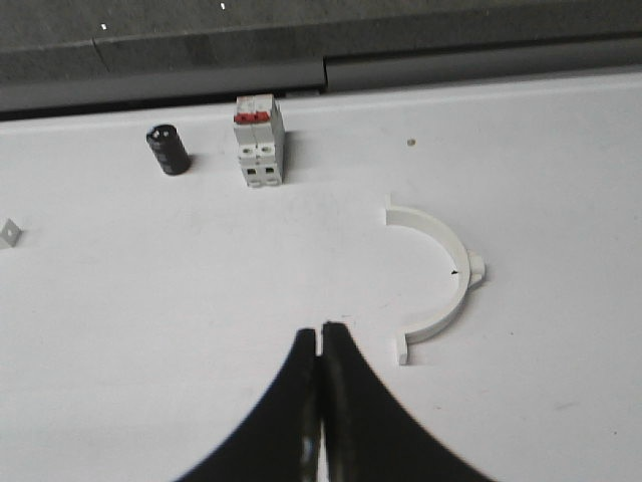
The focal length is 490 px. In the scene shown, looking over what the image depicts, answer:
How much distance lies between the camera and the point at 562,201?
43.7 cm

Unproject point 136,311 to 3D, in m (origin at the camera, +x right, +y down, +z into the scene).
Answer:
(-0.151, 0.069, 0.414)

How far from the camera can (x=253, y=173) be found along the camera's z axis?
1.548ft

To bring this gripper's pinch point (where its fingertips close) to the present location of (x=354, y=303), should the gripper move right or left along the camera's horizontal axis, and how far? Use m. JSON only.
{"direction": "right", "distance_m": 0.027}

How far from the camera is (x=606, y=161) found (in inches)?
18.05

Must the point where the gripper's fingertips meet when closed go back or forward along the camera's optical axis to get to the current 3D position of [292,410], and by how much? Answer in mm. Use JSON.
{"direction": "back", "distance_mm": 38}

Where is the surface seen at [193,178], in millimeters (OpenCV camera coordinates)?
(-127, -52, 504)

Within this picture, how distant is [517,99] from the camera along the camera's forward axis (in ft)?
1.721

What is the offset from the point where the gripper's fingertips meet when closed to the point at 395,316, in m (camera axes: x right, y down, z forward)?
(0.058, 0.036, 0.269)

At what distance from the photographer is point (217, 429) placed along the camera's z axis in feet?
1.139

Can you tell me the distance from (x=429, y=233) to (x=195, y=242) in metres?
0.211

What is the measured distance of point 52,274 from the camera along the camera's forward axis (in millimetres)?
446

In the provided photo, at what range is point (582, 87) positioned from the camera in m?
0.525

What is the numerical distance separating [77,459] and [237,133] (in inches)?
11.20

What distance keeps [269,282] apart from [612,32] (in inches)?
16.81

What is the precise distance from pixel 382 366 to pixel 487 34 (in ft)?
1.128

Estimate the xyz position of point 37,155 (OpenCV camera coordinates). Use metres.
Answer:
(-0.310, -0.082, 0.552)

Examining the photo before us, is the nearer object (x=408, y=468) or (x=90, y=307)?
(x=408, y=468)

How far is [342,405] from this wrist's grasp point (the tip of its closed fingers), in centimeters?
3.6

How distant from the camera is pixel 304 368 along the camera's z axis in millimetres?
92

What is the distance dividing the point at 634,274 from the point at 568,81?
243 millimetres

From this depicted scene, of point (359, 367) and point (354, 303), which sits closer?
point (359, 367)

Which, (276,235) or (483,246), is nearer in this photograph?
(483,246)

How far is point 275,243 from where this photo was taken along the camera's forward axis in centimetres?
44.2

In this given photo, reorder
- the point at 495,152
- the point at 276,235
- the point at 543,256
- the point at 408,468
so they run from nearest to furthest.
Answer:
the point at 408,468
the point at 543,256
the point at 276,235
the point at 495,152

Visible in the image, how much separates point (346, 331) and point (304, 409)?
1.18 inches

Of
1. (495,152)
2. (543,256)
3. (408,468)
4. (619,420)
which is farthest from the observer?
(495,152)
